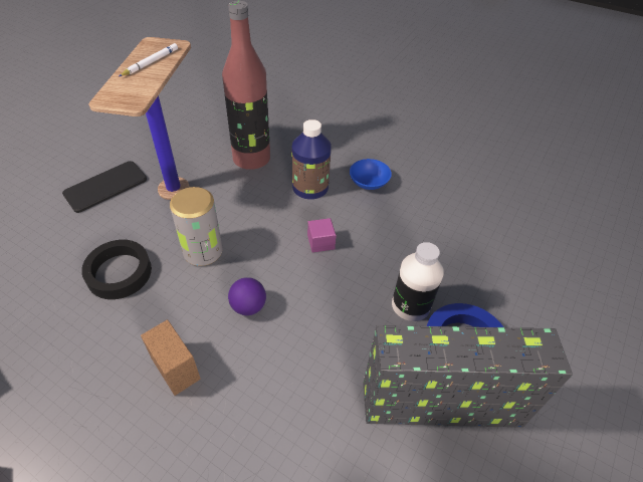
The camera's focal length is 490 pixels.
- farther from lens, the bottle at (418, 283) or the box at (462, 375): The bottle
- farther from lens, the spot at (191, 214) or the spot at (42, 480): The spot at (191, 214)
- farther from lens, the pen at (150, 59) or the spot at (393, 382): The pen at (150, 59)
- farther from lens, the spot at (95, 187) or the can at (197, 225): The spot at (95, 187)
